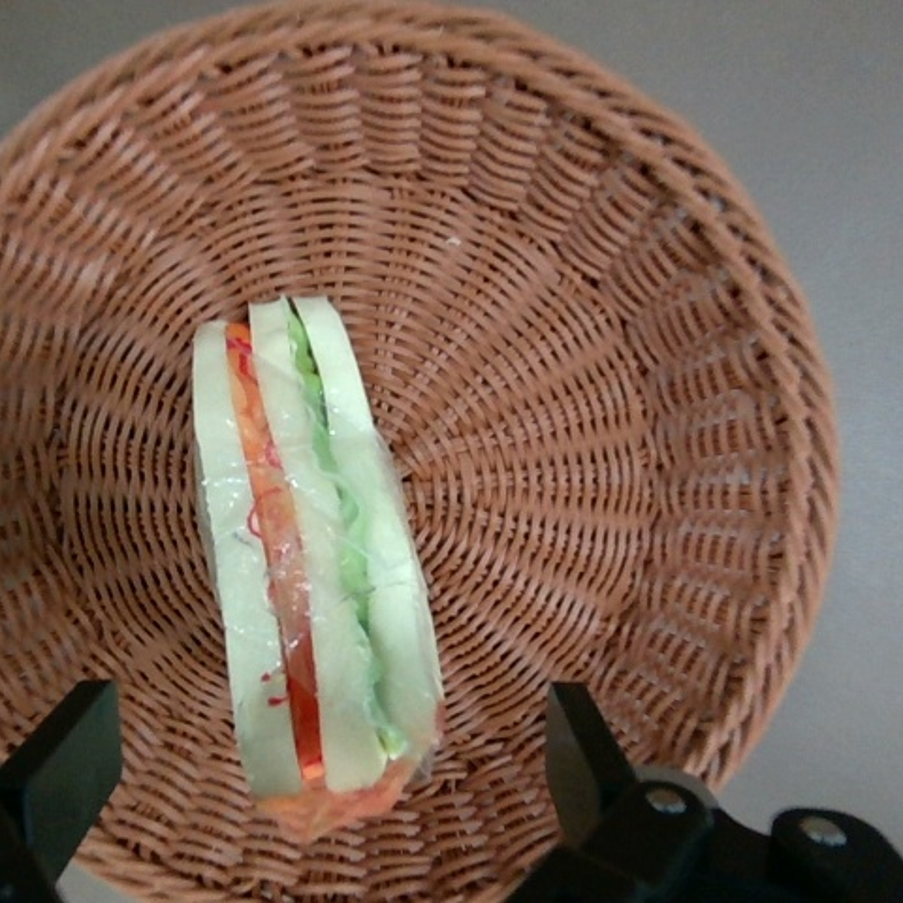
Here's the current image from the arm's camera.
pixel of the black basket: Black basket not found
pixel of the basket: [633, 377]
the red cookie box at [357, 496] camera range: Not visible
